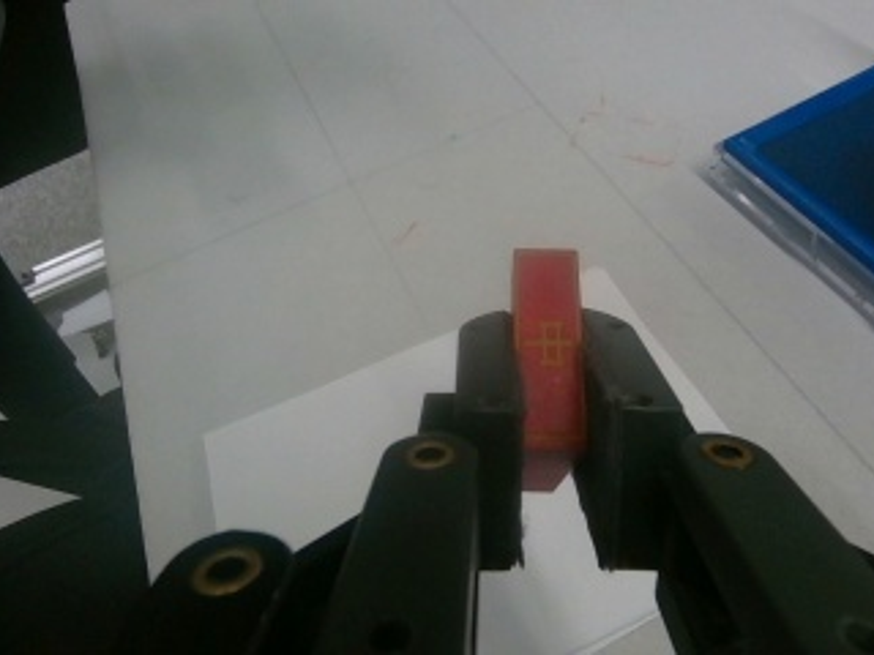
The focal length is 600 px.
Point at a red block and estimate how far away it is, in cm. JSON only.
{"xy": [547, 350], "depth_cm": 9.4}
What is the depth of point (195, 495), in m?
0.19
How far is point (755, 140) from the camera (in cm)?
21.8
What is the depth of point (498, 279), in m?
0.22
